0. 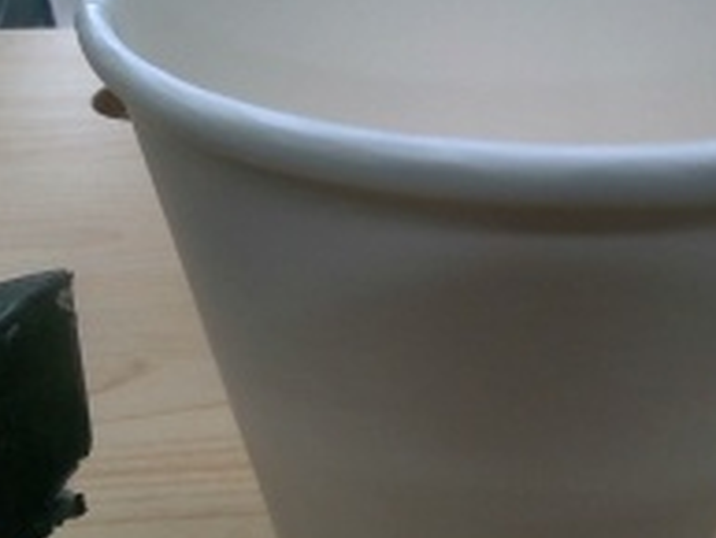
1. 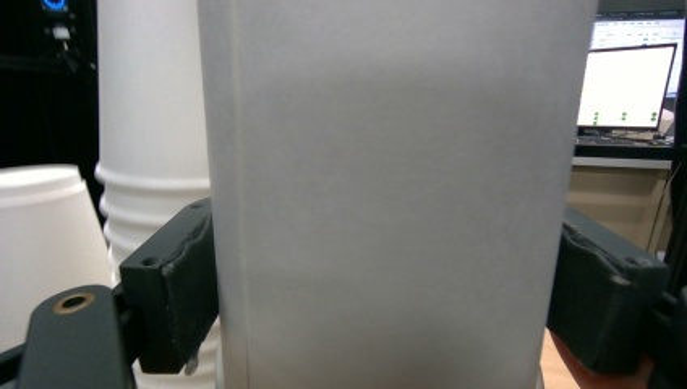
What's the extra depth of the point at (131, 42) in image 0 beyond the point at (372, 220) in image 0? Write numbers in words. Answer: Twenty-four millimetres
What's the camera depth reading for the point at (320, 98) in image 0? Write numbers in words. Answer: One hundred eighteen millimetres
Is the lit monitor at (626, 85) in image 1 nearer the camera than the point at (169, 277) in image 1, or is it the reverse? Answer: The point at (169, 277) in image 1
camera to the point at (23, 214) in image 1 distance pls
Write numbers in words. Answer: Two hundred millimetres
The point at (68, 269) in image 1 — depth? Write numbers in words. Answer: Two hundred sixteen millimetres
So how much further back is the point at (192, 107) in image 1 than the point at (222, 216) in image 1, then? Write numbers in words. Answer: Ninety-nine millimetres
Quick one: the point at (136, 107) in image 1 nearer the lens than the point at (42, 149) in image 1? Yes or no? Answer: Yes
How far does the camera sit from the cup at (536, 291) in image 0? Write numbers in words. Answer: Fifty-four millimetres
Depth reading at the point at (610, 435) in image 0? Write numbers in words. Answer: Seventy millimetres
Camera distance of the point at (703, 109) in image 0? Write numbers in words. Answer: One hundred ten millimetres
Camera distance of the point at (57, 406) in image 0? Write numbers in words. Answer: Seventy-eight millimetres
